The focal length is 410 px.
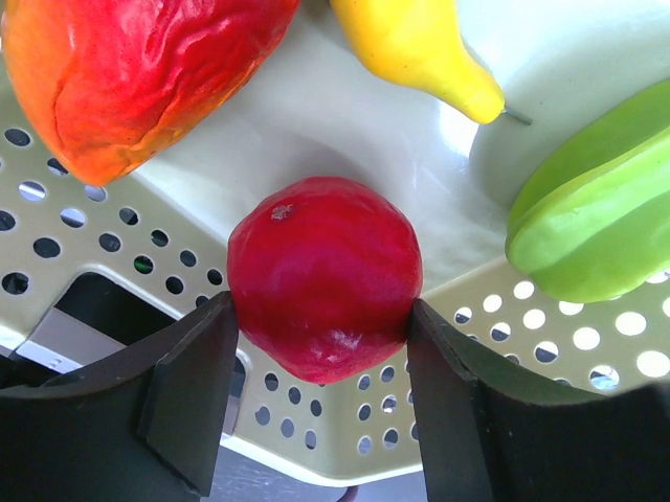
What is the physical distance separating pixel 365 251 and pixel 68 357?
10.9cm

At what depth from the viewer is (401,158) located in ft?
0.530

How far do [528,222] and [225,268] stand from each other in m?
0.132

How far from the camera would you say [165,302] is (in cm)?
16.6

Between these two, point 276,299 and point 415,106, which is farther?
point 415,106

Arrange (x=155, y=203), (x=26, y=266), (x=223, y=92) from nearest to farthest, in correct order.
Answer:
1. (x=223, y=92)
2. (x=26, y=266)
3. (x=155, y=203)

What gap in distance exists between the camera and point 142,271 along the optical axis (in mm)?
165

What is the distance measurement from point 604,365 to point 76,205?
0.198 metres

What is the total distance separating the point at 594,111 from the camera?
0.143 metres

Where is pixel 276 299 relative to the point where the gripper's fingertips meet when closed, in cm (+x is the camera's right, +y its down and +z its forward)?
(-1.2, -0.6, -2.6)

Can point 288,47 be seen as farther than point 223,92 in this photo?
Yes

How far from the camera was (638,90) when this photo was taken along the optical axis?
0.450ft

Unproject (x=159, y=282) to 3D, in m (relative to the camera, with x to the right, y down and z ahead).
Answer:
(-0.073, 0.011, 0.167)

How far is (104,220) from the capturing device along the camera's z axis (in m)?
0.158

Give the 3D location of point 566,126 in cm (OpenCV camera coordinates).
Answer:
(8.3, -4.7, 14.7)

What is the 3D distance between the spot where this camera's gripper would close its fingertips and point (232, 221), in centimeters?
6.9

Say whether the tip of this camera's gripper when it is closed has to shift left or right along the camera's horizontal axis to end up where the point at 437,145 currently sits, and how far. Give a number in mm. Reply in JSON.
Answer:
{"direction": "right", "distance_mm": 44}

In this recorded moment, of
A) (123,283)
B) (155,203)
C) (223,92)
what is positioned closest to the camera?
(223,92)

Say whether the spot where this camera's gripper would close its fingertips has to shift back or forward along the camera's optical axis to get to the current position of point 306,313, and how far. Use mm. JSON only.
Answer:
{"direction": "back", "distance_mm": 27}

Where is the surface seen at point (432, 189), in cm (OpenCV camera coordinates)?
(3.9, -2.7, 17.0)

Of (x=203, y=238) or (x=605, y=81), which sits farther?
(x=203, y=238)

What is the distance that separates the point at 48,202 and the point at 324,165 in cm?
10.1

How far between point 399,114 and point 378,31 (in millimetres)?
48

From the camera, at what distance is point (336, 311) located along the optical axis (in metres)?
0.122

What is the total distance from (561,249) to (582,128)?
48mm

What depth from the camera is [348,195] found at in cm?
13.2

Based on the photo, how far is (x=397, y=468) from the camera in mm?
57
